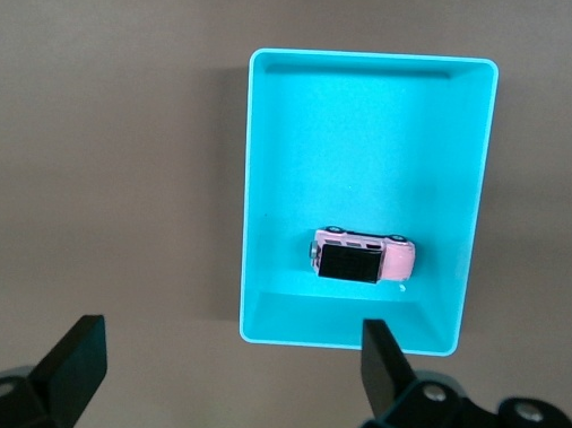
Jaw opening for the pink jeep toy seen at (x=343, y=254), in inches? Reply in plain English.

About 2.2 inches, judging by the image.

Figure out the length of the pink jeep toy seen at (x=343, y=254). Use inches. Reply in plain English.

About 5.0 inches.

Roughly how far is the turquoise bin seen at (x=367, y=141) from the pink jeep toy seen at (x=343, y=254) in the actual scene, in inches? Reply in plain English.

Approximately 5.5 inches.

